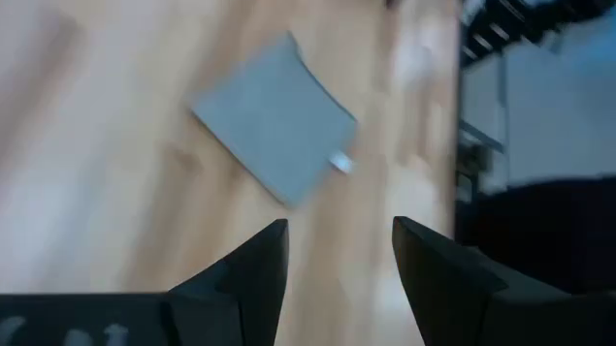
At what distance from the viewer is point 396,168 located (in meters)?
0.45

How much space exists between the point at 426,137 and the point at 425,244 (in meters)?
0.46

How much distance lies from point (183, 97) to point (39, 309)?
1.067 ft

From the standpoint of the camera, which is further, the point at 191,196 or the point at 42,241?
the point at 191,196

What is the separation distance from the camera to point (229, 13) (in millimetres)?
385

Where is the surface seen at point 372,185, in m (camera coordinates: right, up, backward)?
(0.088, -0.017, -0.424)

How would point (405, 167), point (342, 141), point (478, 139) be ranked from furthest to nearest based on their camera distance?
point (478, 139), point (405, 167), point (342, 141)

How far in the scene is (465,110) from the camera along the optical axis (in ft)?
1.88

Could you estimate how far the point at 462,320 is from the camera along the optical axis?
6.5cm

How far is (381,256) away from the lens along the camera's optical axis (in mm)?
401

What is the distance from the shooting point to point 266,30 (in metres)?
0.41

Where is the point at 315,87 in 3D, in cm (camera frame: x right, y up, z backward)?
(1.0, 10.8, -40.0)

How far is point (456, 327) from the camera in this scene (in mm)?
68

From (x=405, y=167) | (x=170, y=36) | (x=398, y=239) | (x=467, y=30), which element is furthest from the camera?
(x=467, y=30)

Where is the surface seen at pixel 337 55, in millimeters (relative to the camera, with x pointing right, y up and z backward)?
(42, 169, -454)

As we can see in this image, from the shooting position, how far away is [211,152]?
329 mm

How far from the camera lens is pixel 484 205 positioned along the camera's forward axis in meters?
0.51

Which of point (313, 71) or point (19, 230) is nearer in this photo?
point (19, 230)

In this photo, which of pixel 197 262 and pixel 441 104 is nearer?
pixel 197 262

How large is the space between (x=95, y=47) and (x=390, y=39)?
41.9 centimetres

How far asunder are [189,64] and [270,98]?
0.09 metres

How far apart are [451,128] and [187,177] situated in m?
0.44

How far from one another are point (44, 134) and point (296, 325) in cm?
29.0
